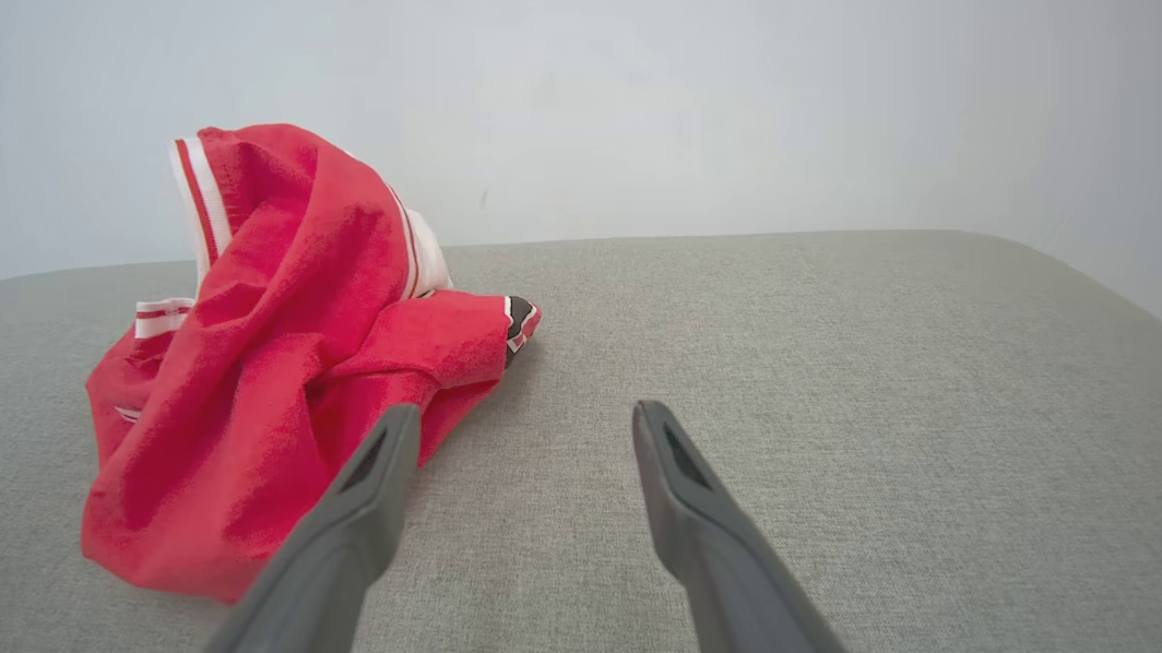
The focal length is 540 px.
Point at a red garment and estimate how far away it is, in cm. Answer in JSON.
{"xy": [250, 377], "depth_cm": 17.9}
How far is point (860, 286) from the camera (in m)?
0.343
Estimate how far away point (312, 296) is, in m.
0.197
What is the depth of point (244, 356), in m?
0.183
